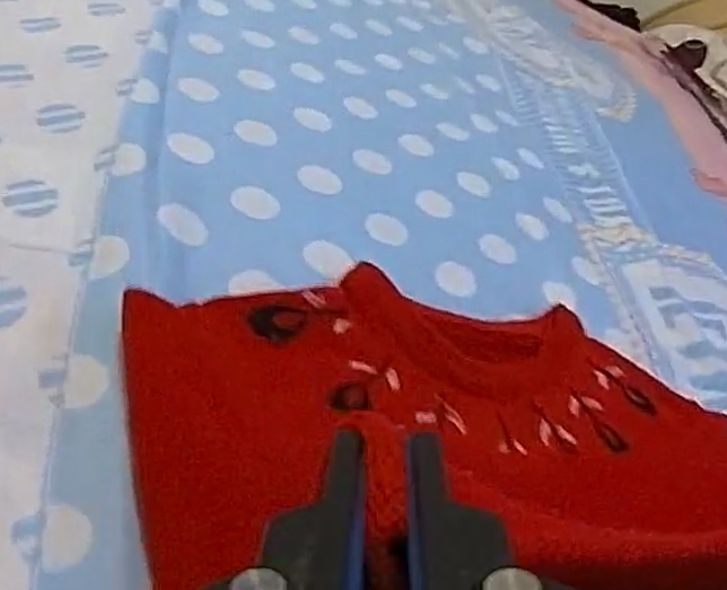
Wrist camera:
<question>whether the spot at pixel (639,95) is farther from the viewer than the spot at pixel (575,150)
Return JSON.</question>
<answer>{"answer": true}</answer>
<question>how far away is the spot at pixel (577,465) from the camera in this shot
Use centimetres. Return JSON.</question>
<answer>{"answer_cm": 35.2}</answer>
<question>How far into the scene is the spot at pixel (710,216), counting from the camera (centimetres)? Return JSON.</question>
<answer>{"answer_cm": 75.7}</answer>
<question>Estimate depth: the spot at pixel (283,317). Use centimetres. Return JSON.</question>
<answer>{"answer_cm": 33.0}</answer>
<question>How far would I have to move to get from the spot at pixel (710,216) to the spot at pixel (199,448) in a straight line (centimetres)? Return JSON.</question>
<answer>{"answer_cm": 71.5}</answer>
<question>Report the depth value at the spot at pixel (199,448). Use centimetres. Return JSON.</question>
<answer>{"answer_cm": 25.1}</answer>
